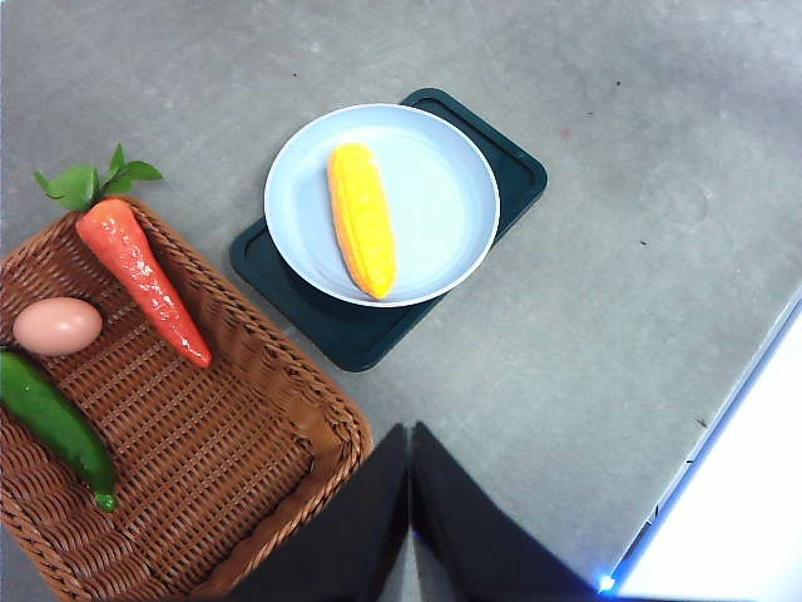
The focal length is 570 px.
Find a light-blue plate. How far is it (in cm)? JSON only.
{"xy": [441, 188], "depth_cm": 52.9}
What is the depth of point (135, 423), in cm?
42.3
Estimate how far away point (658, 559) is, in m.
0.41
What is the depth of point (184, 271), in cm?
42.5
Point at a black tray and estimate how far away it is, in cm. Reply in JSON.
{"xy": [355, 335], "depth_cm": 46.8}
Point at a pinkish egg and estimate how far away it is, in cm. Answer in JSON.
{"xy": [59, 325], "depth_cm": 41.2}
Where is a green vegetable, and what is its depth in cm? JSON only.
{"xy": [77, 188], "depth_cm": 41.7}
